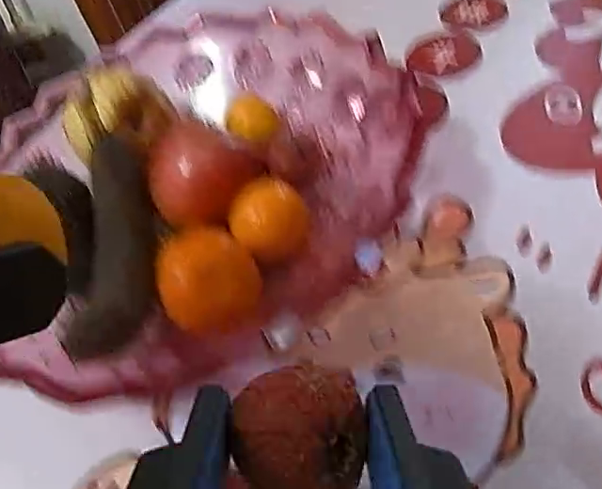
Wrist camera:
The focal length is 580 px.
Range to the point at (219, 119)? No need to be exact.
38 cm.
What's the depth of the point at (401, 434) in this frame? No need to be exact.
10 cm.
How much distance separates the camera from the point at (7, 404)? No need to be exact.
30 cm.
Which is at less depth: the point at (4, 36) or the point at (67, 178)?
The point at (67, 178).
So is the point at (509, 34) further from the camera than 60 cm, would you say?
No.
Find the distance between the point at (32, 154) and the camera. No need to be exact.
35 cm.
